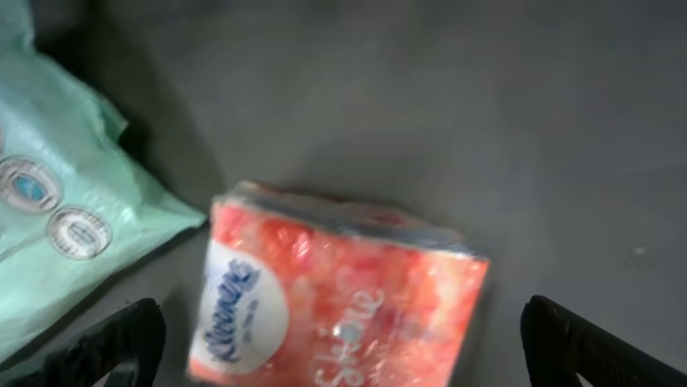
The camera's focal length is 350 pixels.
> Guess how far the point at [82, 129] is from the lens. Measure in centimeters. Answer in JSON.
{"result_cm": 8.5}
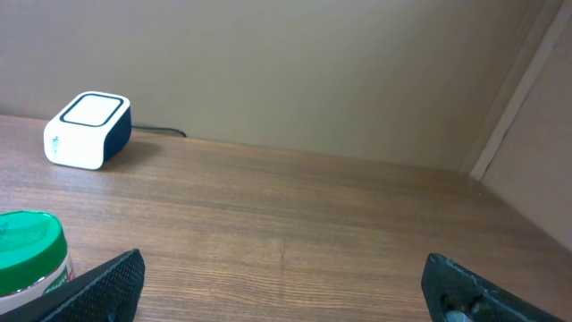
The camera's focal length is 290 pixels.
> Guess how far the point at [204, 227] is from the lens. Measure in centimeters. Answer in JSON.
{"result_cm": 37.8}
